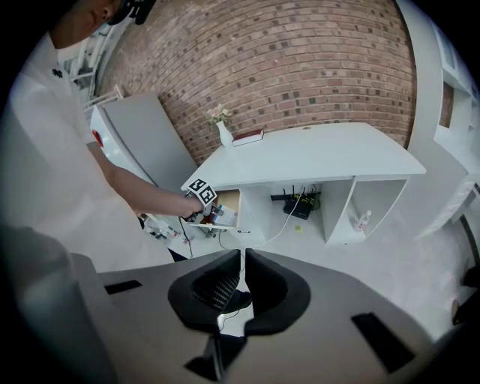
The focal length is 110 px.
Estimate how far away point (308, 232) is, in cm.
93.6
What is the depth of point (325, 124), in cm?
67.0
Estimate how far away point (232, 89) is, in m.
0.727
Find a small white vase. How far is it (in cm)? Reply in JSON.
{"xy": [226, 136], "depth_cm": 92.3}
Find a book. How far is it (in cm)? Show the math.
Pixel: (252, 136)
Edge pixels: (232, 141), (263, 133)
Apparent size = sqrt((263 - 232)^2 + (141 - 133)^2) = 32 px
Actual size ≈ 25.0 cm
Distance from the camera = focal length * actual size / apparent size = 110 * 25.0 / 32 = 85.9 cm
